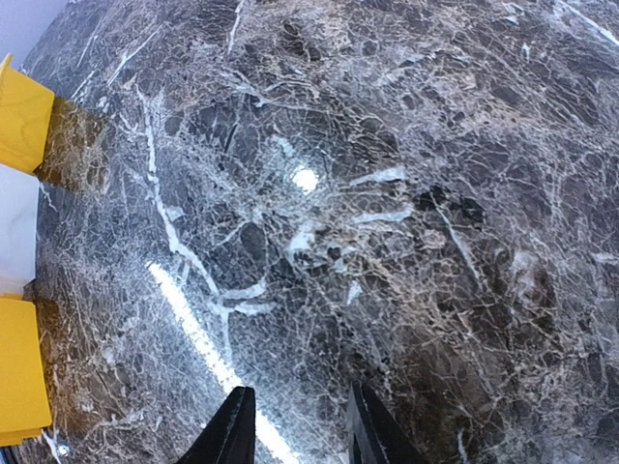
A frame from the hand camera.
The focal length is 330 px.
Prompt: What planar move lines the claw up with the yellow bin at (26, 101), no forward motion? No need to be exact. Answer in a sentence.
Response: It needs 28 cm left and 10 cm up.

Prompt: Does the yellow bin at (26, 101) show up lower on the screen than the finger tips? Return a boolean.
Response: False.

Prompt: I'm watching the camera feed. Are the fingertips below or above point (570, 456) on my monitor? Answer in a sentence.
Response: The fingertips appear above point (570, 456) in the image.

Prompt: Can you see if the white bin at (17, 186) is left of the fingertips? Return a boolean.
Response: True

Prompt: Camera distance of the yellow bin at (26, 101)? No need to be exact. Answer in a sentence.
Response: The depth is 24 cm.

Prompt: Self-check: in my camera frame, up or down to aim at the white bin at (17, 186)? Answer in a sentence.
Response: Go up to aim at the white bin at (17, 186).

